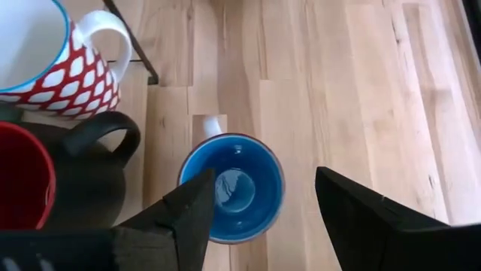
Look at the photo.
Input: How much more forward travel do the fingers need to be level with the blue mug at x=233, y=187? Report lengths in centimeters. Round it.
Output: Around 15 centimeters forward.
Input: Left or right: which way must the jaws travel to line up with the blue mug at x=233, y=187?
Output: I'm going with left.
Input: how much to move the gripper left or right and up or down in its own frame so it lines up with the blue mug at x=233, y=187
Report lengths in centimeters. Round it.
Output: It's 3 centimeters left and 10 centimeters down.
